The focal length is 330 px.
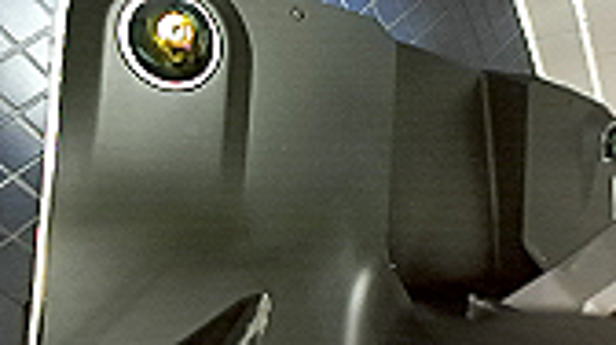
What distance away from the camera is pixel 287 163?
220mm

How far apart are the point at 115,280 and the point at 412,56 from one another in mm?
326

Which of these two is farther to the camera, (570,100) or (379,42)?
(570,100)

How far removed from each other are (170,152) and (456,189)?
0.288m

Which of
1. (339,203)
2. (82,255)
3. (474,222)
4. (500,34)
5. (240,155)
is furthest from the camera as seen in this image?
(500,34)

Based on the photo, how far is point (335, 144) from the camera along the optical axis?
238 mm

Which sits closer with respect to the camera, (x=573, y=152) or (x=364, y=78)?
(x=364, y=78)

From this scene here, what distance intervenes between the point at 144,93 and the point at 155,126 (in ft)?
0.059

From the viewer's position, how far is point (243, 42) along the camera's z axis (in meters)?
0.203

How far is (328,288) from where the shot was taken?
0.772 feet

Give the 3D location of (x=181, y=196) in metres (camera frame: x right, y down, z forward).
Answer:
(-0.070, 0.008, 0.188)

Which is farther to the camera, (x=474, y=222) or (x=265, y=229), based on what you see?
(x=474, y=222)

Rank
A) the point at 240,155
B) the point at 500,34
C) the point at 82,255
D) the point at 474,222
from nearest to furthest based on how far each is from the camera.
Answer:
the point at 82,255 → the point at 240,155 → the point at 474,222 → the point at 500,34

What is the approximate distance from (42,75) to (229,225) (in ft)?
1.171

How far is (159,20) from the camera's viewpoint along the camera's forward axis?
6.58 inches

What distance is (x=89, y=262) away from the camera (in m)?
0.168

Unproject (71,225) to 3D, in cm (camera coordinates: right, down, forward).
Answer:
(-11.6, 2.2, 16.3)

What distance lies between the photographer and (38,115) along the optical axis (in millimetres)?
390

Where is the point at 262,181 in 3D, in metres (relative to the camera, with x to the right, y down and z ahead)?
(-0.026, 0.000, 0.211)

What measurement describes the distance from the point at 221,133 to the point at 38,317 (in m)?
0.130

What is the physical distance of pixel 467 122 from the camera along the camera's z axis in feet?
1.199

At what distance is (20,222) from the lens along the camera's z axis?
0.395m

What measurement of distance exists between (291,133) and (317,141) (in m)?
0.021
